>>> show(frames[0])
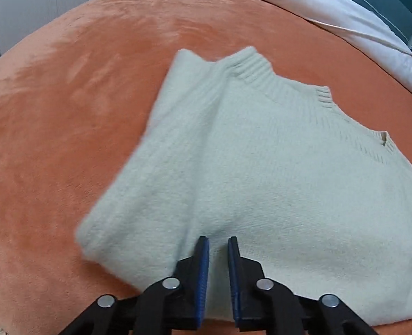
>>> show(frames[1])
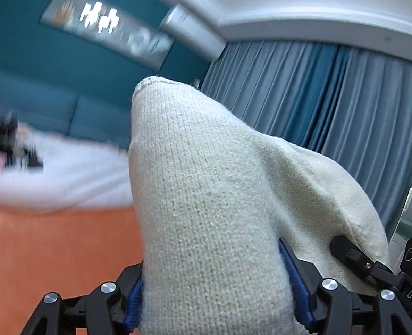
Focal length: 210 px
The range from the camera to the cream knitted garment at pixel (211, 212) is 9.6 centimetres.
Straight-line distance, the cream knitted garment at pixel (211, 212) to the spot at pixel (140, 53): 219.6 centimetres.
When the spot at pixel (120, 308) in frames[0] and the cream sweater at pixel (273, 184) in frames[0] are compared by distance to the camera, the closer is the spot at pixel (120, 308) in frames[0].
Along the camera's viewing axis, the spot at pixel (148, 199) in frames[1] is 10.7 centimetres out.
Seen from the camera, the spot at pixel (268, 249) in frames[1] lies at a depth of 9.3 centimetres.
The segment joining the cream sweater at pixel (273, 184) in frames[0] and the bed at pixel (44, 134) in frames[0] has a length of 18.9 centimetres.
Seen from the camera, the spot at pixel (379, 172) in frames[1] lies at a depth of 110.3 centimetres.
